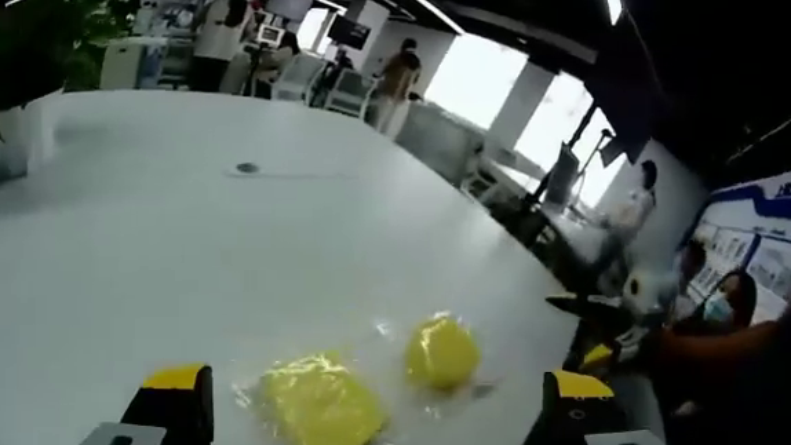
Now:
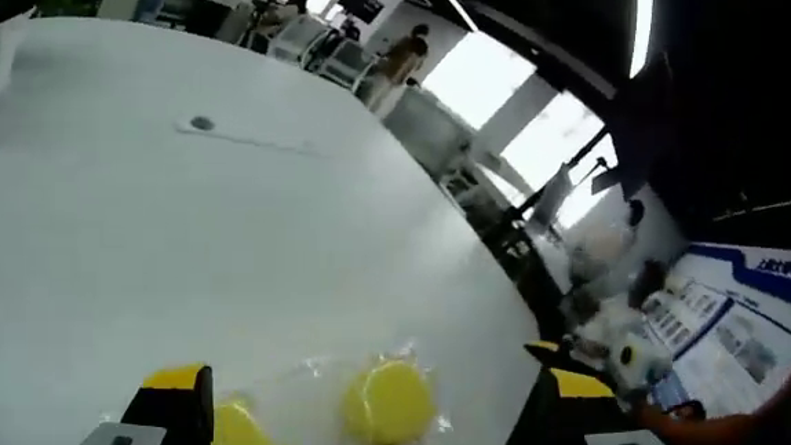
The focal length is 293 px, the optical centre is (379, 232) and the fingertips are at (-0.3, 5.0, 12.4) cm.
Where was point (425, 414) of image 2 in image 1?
[474, 360]
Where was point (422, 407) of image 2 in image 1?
[471, 354]
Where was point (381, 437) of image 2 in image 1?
[440, 379]
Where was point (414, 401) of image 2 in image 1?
[464, 350]
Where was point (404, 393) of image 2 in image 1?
[456, 344]
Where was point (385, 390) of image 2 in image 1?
[436, 338]
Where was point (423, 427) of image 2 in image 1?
[475, 370]
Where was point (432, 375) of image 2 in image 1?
[473, 331]
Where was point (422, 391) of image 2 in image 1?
[469, 343]
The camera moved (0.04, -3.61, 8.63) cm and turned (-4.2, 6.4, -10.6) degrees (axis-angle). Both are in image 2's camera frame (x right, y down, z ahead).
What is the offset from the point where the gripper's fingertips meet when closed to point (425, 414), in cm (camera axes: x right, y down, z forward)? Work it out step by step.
Match in image 1: (474, 360)
Lens distortion: too large to triangulate
Estimated depth ~ 22.1 cm
Right of the camera ~ 4.1 cm
Down from the camera ~ 16.0 cm
Offset = (right, down, depth) - fingertips = (4.1, 16.0, 22.1) - (-0.3, 5.0, 12.4) = (4.4, 11.0, 9.7) cm
If I closed now, would that point be between the fingertips? no
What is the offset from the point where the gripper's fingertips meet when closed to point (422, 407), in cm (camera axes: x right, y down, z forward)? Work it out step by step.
Match in image 1: (471, 354)
Lens distortion: too large to triangulate
Estimated depth ~ 22.5 cm
Right of the camera ~ 3.8 cm
Down from the camera ~ 15.5 cm
Offset = (right, down, depth) - fingertips = (3.8, 15.5, 22.5) - (-0.3, 5.0, 12.4) = (4.1, 10.5, 10.1) cm
If I closed now, would that point be between the fingertips? no
